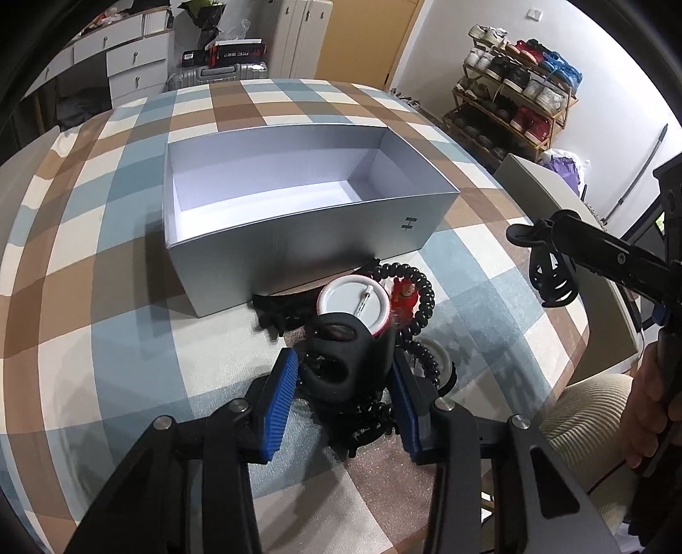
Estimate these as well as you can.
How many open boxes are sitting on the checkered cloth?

Just one

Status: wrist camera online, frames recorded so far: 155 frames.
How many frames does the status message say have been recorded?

It says 155 frames have been recorded so far.

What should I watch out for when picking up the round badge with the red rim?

Mind the sharp pin

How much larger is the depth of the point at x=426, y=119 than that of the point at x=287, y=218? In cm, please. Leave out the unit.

32.9

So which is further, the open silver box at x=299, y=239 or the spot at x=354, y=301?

spot at x=354, y=301

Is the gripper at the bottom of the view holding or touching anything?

Yes, it has a black object with a looped opening between its fingers.

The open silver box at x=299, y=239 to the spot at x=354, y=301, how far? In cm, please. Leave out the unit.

4.8

